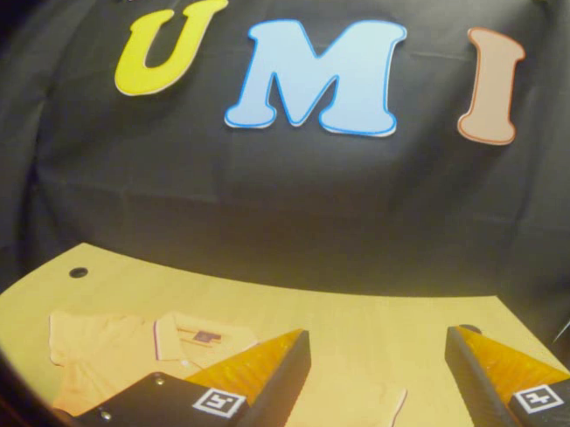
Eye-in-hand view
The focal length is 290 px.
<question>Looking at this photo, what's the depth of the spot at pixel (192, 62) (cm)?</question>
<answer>Around 53 cm.</answer>
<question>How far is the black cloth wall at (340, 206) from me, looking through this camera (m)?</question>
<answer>Around 0.53 m.</answer>
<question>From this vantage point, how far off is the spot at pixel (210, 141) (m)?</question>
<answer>Around 0.56 m.</answer>
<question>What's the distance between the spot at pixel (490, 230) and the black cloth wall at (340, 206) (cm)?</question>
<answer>Around 33 cm.</answer>
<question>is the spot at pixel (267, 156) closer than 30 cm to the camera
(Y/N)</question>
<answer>N.</answer>
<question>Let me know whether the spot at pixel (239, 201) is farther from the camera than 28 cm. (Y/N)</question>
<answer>Y.</answer>
